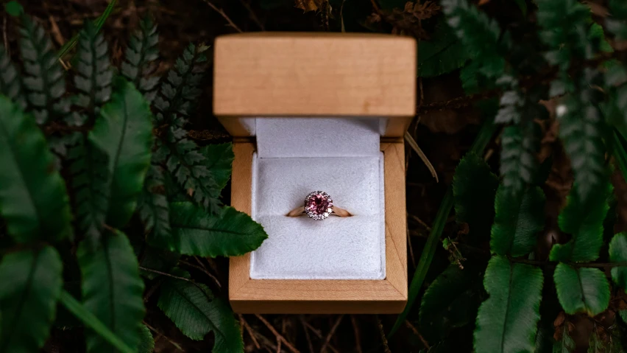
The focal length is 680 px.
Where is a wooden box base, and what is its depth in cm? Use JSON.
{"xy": [316, 288], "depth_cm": 21.3}
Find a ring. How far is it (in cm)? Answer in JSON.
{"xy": [319, 207], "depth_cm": 22.1}
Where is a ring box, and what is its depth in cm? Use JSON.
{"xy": [321, 150], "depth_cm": 22.5}
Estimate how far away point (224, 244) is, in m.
0.205
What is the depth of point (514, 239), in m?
0.217
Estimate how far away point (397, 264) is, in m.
0.215
